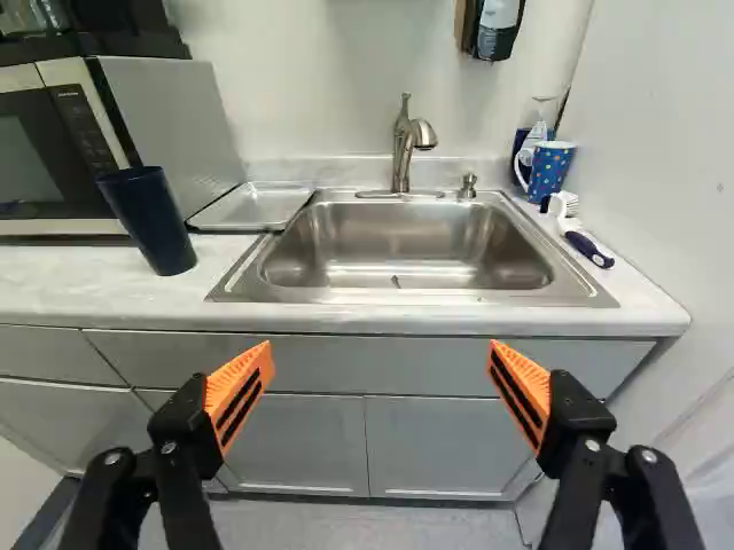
The pale worktop at (x=92, y=287) appears at a camera distance of 46 cm.
Comparing how far the surface at (x=198, y=413) and the surface at (x=313, y=195) are from the camera, the nearer is the surface at (x=198, y=413).
The camera sees the surface at (x=463, y=229) at a depth of 77 cm.
For the surface at (x=529, y=75) versus the surface at (x=526, y=382), closer to the camera is the surface at (x=526, y=382).
The camera sees the surface at (x=660, y=89) at a depth of 41 cm.
The z-distance from the camera to the surface at (x=466, y=237) is 78 cm.
